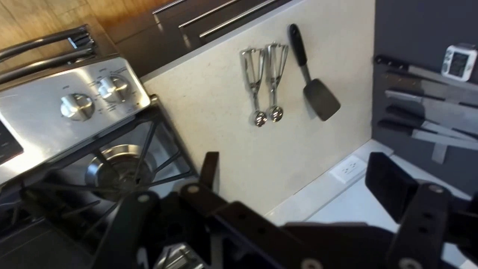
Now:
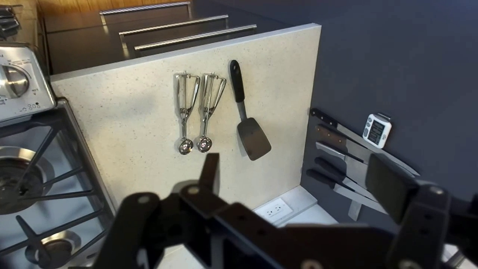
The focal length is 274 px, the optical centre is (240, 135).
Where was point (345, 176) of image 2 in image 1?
[424, 119]
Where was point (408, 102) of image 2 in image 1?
out of view
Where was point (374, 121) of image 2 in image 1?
[454, 53]
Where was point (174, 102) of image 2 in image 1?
[244, 79]
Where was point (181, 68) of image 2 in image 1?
[245, 45]
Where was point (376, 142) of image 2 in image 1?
[460, 75]
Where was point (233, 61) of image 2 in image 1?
[291, 25]
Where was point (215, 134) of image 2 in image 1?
[284, 102]
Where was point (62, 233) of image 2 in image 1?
hidden
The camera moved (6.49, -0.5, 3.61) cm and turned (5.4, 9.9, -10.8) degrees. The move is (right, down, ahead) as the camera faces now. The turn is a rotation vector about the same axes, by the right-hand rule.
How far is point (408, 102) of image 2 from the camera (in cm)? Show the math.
Same point in image 1: out of view, so can't triangulate
Estimated depth: about 61.4 cm
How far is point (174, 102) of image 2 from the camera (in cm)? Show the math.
Same point in image 1: (244, 79)
Lens distortion: small
Without the rotation = (244, 79) rotated by (-5.4, -9.9, 10.8) degrees = (205, 102)
Disparity in x = 205 - 174 = 31 px
Pixels from centre = 205 - 240 = -35 px
Depth = (focal length * move right - pixels from centre * move ahead) / disparity = (274 * 6.49 - (-35) * 3.61) / 31 = (1778.26 - (-126.35)) / 31 = 1904.61 / 31 = 61.4 cm
